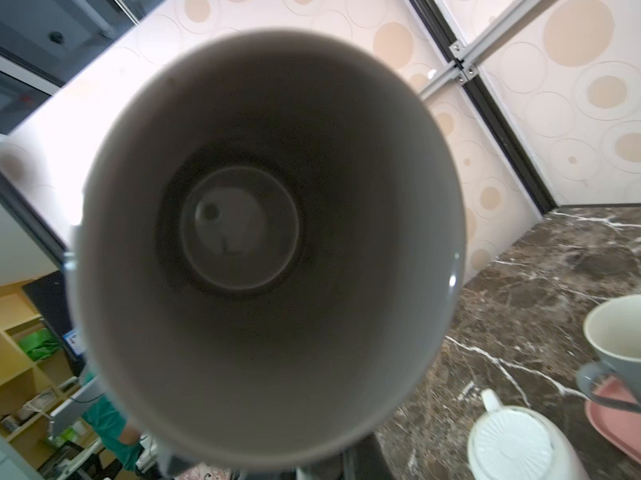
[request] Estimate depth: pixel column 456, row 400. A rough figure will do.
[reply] About 0.45 meters.
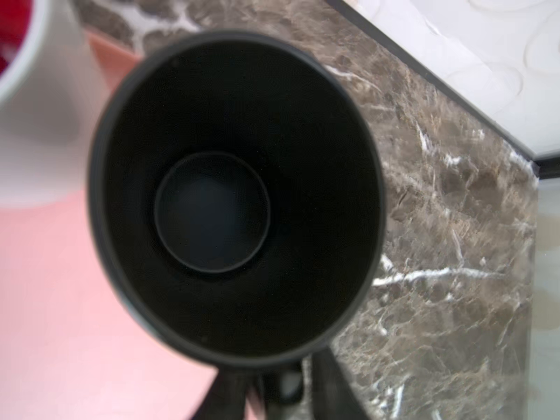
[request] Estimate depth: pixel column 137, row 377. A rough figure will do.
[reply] About 0.13 meters.
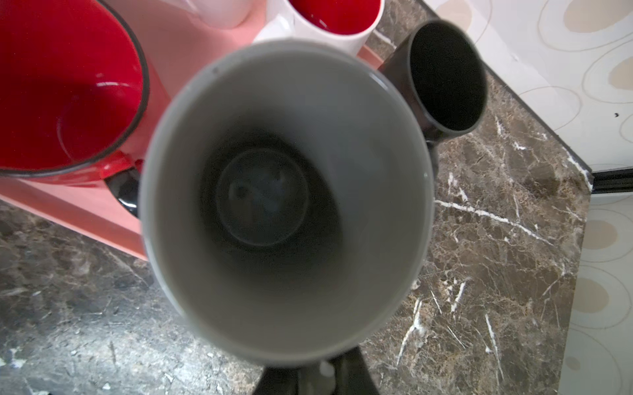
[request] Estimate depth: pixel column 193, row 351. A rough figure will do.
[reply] About 0.18 meters.
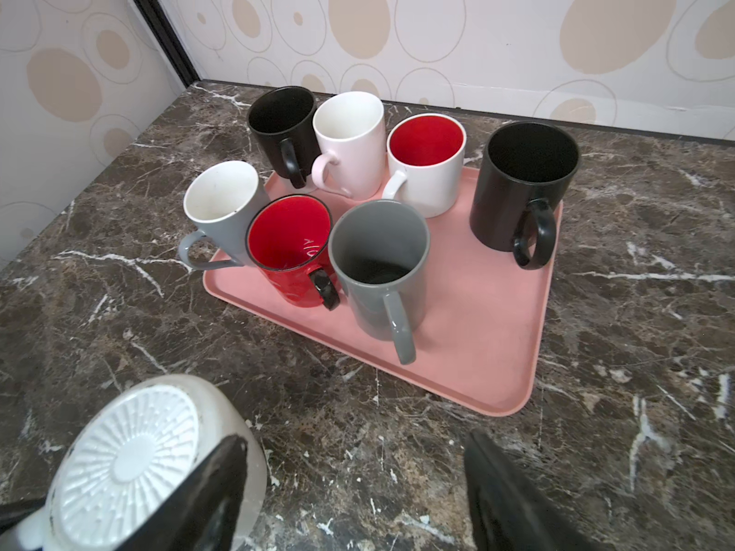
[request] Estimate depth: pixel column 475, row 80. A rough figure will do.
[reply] About 0.48 meters.
